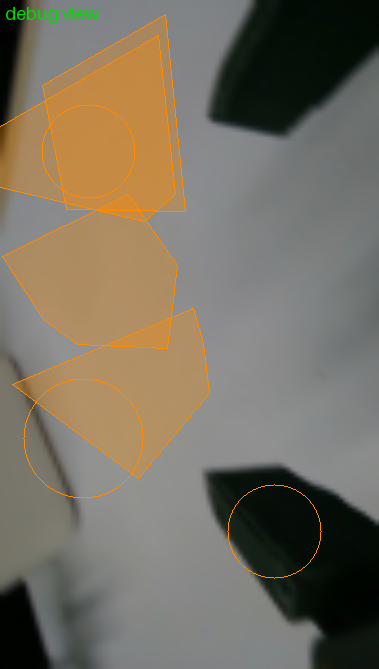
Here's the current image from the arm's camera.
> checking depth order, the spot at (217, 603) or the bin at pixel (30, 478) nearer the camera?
The spot at (217, 603).
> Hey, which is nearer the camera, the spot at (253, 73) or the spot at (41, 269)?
The spot at (253, 73).
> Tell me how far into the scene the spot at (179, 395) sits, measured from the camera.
22.7 cm.
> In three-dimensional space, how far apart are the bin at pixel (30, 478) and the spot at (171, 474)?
19.4 cm.
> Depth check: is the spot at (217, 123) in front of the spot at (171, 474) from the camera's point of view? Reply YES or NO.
YES.
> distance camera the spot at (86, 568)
36.9 cm.
